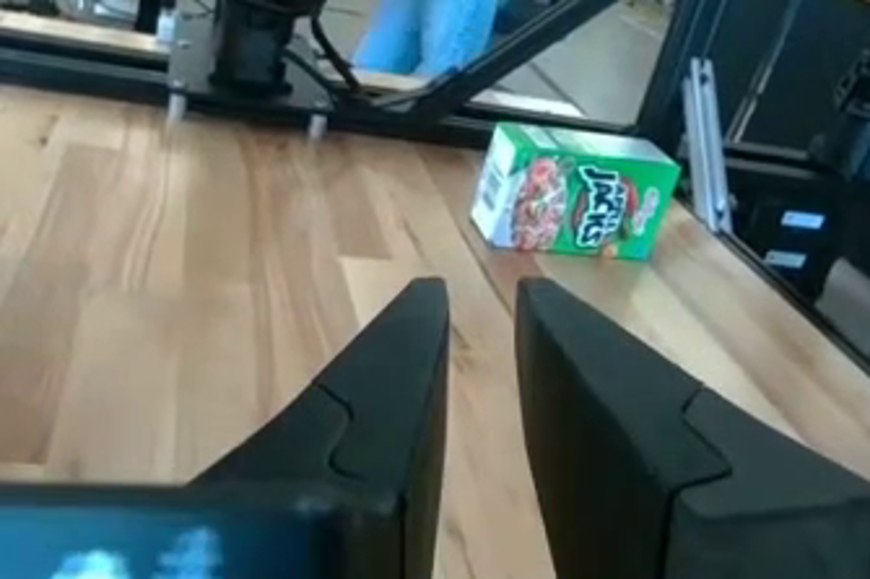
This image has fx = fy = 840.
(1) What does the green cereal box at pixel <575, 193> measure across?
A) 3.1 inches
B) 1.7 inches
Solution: A
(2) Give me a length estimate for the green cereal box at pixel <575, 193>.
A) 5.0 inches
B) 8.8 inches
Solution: A
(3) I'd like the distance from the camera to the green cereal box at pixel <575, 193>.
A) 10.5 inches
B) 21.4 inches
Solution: B
